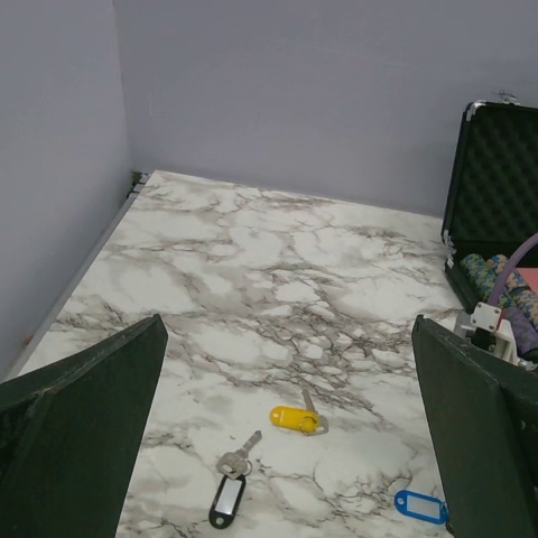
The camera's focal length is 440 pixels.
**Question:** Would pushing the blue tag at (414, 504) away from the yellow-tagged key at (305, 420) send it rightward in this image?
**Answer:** yes

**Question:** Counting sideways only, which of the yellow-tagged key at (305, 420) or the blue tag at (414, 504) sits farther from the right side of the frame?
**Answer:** the yellow-tagged key

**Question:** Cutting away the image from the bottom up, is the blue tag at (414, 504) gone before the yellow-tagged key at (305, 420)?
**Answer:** yes

